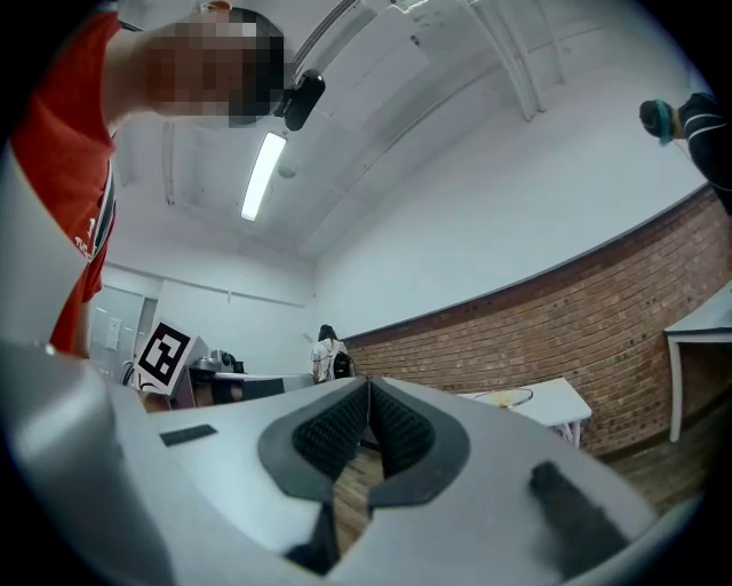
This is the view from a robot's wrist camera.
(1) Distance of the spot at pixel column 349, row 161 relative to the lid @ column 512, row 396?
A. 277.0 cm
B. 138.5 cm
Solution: A. 277.0 cm
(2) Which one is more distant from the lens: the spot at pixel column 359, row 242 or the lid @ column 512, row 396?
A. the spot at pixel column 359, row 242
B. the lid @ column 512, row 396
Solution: A. the spot at pixel column 359, row 242
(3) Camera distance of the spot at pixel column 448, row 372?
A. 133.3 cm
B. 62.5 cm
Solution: A. 133.3 cm
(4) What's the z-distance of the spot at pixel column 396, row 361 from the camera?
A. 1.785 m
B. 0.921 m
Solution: A. 1.785 m
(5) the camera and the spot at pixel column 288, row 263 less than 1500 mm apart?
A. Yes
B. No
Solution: B. No
